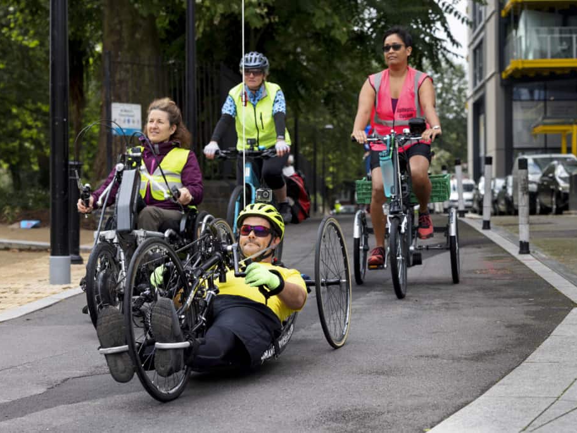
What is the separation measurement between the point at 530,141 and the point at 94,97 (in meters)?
19.6

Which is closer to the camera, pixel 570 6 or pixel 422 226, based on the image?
pixel 422 226

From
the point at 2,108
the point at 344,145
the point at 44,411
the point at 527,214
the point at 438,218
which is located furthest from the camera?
the point at 344,145

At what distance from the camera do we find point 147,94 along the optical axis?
58.8ft

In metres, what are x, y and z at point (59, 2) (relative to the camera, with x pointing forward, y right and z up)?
(9.61, -2.11, 1.98)

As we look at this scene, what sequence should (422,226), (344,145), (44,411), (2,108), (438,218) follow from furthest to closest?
(344,145), (2,108), (438,218), (422,226), (44,411)

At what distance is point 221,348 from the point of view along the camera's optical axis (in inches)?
188

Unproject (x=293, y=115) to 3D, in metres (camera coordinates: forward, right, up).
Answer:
(24.27, 0.12, 2.36)

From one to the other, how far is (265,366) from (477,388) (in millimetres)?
1203

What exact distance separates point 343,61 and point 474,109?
31.3 meters

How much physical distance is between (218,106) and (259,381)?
48.9 ft

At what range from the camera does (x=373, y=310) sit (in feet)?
23.8

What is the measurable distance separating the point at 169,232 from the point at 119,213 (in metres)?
0.84

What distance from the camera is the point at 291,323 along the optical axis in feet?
18.1

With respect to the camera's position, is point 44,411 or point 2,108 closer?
point 44,411

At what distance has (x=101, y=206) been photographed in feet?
22.1

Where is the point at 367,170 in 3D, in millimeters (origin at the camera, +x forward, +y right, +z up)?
(9077, 685, 398)

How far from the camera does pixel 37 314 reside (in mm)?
7731

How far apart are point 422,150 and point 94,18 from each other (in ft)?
49.7

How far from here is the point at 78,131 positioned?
85.5ft

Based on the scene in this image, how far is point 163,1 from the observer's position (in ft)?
58.3

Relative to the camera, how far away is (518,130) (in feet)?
144

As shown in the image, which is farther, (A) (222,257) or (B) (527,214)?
(B) (527,214)
